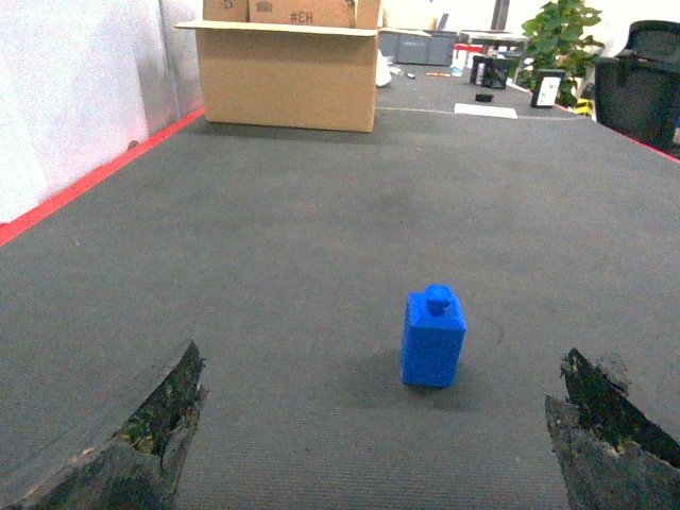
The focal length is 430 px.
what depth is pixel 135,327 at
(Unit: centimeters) approximately 44.1 centimeters
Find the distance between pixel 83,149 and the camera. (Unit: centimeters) approximately 81.4 centimeters
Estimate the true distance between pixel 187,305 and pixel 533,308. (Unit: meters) approximately 0.394 meters
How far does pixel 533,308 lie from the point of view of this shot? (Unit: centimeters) approximately 49.7 centimeters
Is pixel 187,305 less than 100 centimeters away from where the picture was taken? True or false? true
